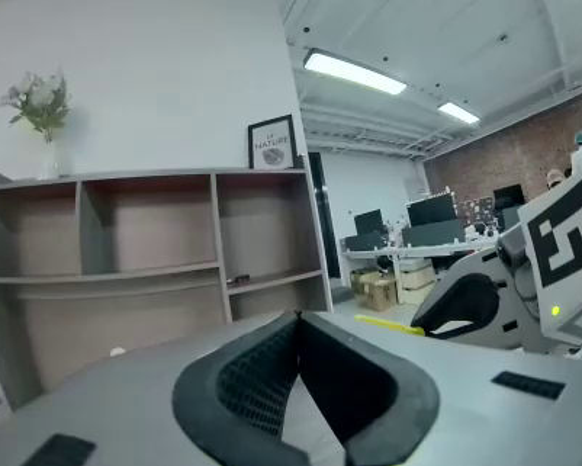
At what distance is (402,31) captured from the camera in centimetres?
153.7

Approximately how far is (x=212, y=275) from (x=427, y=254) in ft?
8.708

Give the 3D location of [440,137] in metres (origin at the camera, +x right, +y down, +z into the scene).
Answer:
(3.308, -2.048, 3.929)

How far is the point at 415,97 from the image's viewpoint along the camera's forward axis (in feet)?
8.298

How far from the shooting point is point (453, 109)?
8.105 ft

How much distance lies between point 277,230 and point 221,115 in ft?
1.429

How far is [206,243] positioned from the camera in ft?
2.009

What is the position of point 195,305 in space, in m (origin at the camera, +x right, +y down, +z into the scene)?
(-0.269, 0.209, 0.582)

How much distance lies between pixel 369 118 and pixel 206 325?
3540mm

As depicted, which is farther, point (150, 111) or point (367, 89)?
point (367, 89)

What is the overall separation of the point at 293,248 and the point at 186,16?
3.499 ft

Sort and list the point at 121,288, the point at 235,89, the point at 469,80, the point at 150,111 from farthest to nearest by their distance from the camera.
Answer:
the point at 469,80 → the point at 235,89 → the point at 150,111 → the point at 121,288

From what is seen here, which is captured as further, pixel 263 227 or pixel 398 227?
pixel 398 227

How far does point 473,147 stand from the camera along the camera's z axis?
3.835m

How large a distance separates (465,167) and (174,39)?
579.8 cm

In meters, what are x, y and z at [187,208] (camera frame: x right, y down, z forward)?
(-0.300, -0.068, 0.598)

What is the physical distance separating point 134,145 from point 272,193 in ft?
1.504

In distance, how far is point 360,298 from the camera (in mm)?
3425

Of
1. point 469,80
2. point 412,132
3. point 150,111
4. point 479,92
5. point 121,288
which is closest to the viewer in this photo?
point 121,288

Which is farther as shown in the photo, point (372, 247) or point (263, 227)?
point (372, 247)

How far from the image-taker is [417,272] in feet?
8.903

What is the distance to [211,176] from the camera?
0.500 meters

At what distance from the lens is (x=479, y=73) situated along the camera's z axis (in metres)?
2.056
